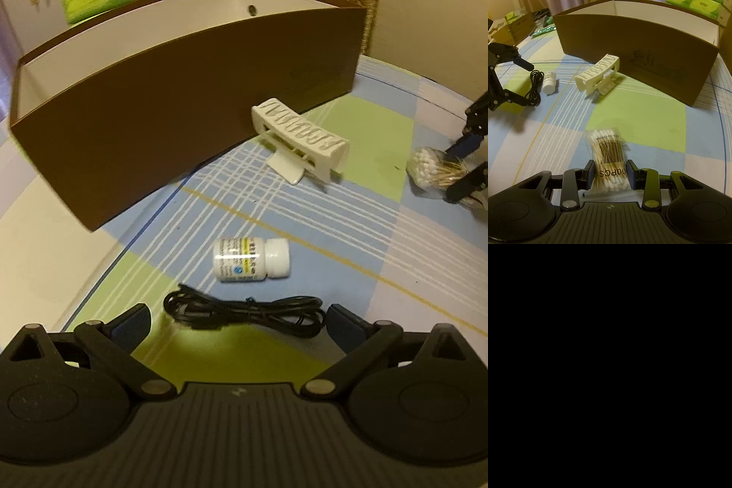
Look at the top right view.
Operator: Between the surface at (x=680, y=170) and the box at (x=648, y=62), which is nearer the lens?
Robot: the surface at (x=680, y=170)
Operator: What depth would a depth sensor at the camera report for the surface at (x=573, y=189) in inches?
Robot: 2.7 in
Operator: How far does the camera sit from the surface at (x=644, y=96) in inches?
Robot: 8.9 in
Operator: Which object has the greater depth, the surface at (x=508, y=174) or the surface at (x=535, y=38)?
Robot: the surface at (x=535, y=38)
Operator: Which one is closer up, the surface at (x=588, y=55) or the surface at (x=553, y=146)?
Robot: the surface at (x=553, y=146)
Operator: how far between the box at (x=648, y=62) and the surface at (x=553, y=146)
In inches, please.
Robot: 7.5 in
